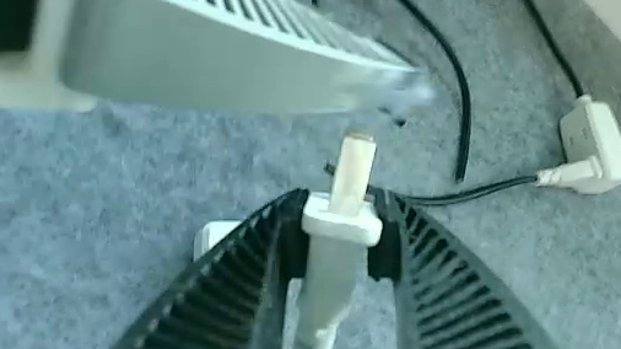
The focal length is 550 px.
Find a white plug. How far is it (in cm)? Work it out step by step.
Position in the image: (599, 166)
Endpoints: (578, 191), (612, 112)
Apparent size = √((612 − 578)² + (191 − 112)²) = 86 px
Real size ≈ 5.2 cm
Distance from the camera = focal length × real size ÷ apparent size = 550 × 5.2 ÷ 86 = 33.3 cm
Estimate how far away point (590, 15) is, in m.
0.431
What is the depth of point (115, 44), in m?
0.082
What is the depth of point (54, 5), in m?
0.081
